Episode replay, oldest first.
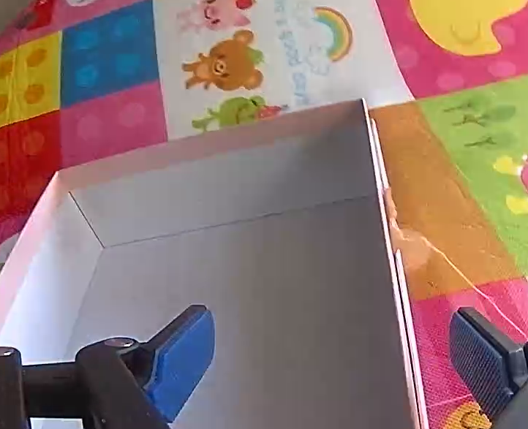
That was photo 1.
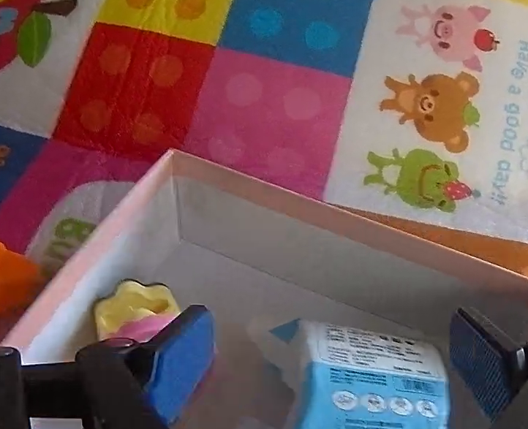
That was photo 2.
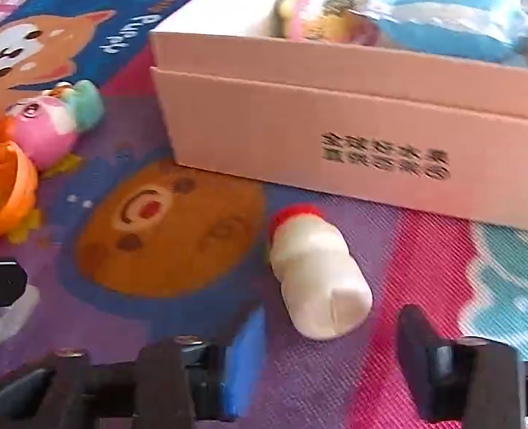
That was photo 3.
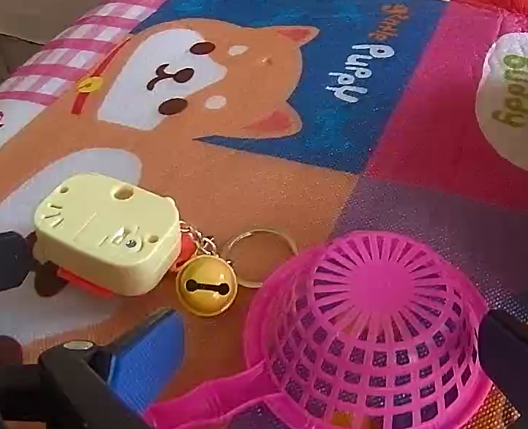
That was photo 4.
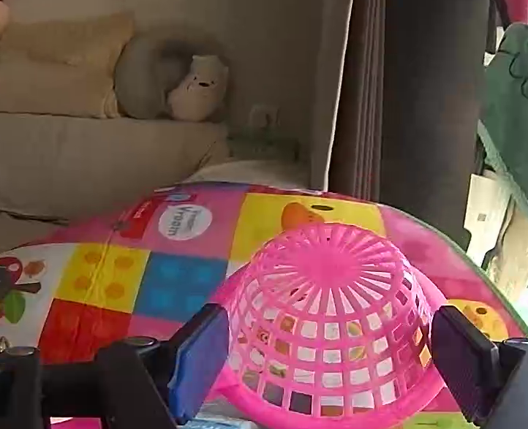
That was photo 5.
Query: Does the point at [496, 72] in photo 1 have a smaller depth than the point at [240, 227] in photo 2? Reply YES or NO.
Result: NO
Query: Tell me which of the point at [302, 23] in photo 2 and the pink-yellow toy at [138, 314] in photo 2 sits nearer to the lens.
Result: pink-yellow toy at [138, 314] in photo 2
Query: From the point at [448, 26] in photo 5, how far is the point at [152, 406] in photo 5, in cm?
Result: 120.3
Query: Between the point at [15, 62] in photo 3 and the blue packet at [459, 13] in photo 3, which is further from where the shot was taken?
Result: point at [15, 62] in photo 3
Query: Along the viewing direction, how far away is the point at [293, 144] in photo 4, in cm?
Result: 25.5
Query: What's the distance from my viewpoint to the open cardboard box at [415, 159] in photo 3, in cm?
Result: 19.3
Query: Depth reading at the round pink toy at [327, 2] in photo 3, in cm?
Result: 27.3
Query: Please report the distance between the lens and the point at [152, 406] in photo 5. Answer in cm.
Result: 7.6
